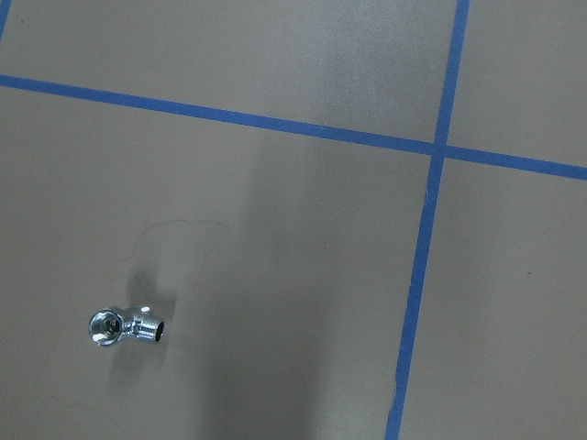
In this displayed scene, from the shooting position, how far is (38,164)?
36.5 centimetres

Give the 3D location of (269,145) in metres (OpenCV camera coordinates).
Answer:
(-0.020, -0.061, 0.353)

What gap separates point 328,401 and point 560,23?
36.0cm

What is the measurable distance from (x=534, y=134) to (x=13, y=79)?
44.8 centimetres

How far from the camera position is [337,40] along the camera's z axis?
14.13 inches

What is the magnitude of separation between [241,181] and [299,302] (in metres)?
0.110

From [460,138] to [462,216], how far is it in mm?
64

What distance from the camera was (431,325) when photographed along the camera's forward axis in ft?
1.078

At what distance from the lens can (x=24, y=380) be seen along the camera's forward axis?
1.132ft

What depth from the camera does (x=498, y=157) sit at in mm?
339

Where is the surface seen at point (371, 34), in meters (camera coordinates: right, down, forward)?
(0.065, -0.156, 0.358)

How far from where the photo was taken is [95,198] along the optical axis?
358 mm

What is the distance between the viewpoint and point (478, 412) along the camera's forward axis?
32.0 centimetres

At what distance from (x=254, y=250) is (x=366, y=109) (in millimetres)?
149

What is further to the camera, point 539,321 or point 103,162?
point 103,162

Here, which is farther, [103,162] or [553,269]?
[103,162]

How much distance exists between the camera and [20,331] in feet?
1.148

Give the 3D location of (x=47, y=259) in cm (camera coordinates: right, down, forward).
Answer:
(-20.7, 3.5, 35.5)

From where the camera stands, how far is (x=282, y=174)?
0.350m

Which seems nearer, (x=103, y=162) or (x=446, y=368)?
(x=446, y=368)

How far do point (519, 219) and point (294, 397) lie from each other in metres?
0.225
